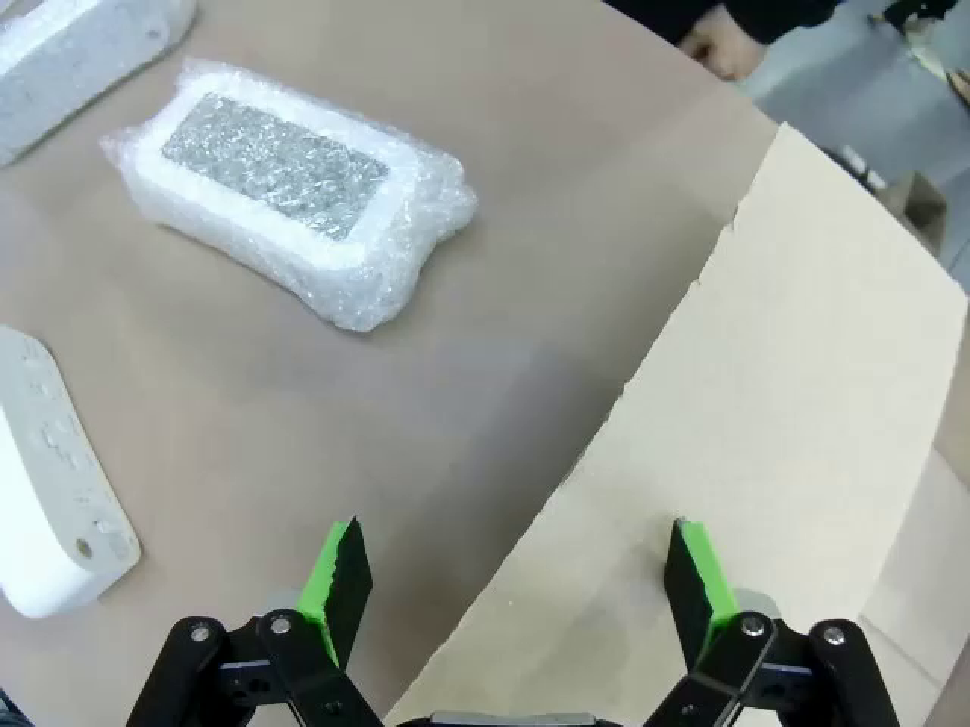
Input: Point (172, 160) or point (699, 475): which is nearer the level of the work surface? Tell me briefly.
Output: The one that's lower is point (172, 160).
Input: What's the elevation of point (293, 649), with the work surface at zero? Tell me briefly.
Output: Relative to the work surface, the height of point (293, 649) is 16.2 centimetres.
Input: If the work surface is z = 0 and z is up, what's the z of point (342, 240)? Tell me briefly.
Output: Point (342, 240) is 5.1 centimetres above the work surface.
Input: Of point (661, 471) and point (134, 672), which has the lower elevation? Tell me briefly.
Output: The one that's lower is point (134, 672).
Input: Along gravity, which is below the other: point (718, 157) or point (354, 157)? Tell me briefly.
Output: Of point (718, 157) and point (354, 157), point (718, 157) is lower.
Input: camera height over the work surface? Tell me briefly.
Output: The camera is 25.4 centimetres above the work surface.
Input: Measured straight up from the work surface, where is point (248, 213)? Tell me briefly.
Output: Point (248, 213) is 5.1 centimetres above the work surface.
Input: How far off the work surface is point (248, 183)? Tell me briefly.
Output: Measured up from the work surface, point (248, 183) is at 5.2 centimetres.
